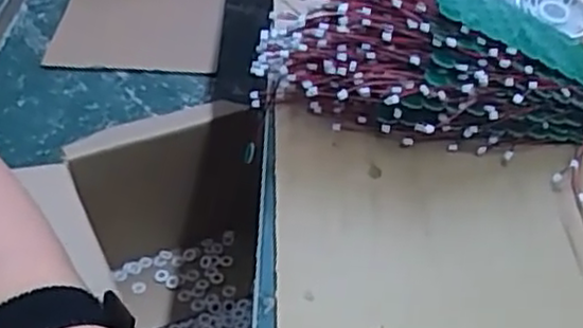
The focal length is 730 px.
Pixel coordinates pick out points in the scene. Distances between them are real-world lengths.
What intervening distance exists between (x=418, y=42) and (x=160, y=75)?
1.332m

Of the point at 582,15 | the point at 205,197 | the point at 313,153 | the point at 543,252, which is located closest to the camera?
the point at 543,252

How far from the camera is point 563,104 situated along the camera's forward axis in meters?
0.444

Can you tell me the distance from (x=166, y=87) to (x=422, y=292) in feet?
4.494

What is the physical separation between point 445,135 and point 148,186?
0.900 m

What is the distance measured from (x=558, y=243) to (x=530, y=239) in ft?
0.049

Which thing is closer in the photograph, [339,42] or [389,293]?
[389,293]

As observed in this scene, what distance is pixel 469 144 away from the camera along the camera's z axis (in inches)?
17.92

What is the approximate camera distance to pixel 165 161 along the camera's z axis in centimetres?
124.6

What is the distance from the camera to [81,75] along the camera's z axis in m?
1.690

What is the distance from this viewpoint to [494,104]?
0.429 m

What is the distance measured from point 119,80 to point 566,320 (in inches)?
57.55

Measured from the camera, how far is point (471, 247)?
15.84 inches

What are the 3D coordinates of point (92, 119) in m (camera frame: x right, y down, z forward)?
(-0.435, -0.099, 1.610)

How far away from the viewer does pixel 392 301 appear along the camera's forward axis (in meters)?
0.367

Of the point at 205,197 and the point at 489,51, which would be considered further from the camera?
the point at 205,197

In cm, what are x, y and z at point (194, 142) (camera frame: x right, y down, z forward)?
(-16.0, -3.6, 120.8)

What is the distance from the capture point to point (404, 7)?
1.405 feet

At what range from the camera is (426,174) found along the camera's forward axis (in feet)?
1.443

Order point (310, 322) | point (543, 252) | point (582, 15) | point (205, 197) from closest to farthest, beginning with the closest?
point (310, 322), point (543, 252), point (582, 15), point (205, 197)

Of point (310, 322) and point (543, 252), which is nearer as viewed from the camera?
point (310, 322)

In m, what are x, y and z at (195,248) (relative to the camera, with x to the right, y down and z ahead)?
(-0.170, 0.149, 1.306)

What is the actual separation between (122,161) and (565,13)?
874mm
